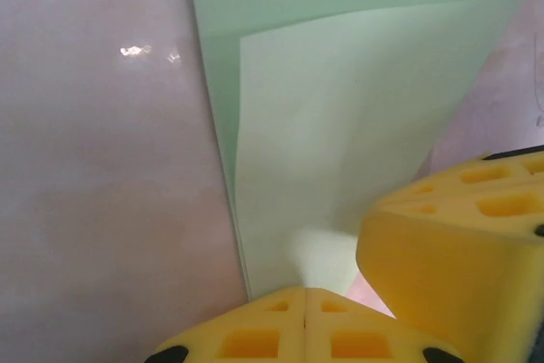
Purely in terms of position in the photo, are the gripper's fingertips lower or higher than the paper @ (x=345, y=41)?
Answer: lower
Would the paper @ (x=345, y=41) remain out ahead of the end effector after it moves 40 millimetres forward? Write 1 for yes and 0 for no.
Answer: 0
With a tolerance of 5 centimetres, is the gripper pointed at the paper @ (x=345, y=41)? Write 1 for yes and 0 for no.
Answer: 0
